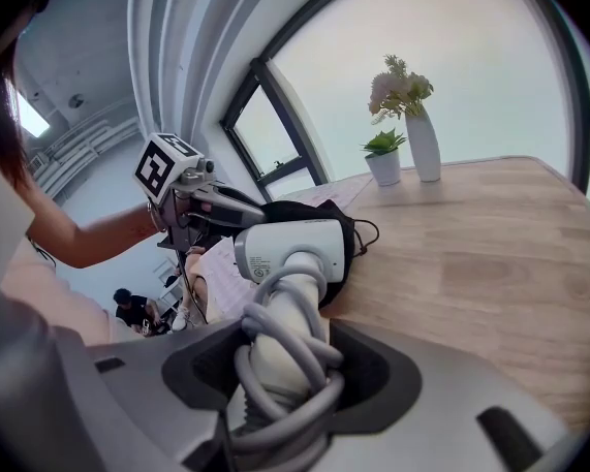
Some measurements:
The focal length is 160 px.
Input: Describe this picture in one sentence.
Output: A gripper holds a pale hair dryer with its cord wrapped around the handle beside a wooden table, while a person's arm reaches in with another gripper near a dark bag.
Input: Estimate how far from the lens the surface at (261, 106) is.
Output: 115.8 cm
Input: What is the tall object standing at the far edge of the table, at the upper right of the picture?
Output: A white vase with flowers
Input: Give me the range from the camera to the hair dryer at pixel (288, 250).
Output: 13.0 cm
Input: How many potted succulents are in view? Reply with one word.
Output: One
